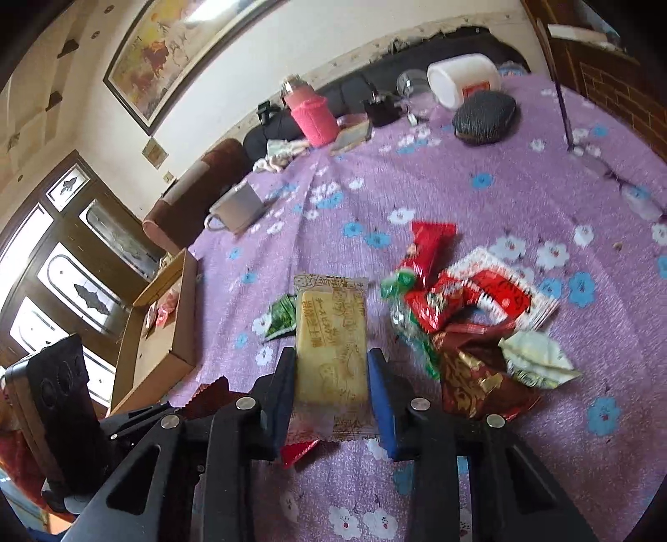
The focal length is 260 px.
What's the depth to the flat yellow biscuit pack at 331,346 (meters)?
0.120 m.
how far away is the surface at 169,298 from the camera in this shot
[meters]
0.388 m.
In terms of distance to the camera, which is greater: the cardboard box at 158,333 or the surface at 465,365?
The cardboard box at 158,333.
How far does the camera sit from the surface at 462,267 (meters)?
0.147 m.
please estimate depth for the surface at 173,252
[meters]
1.351 m.
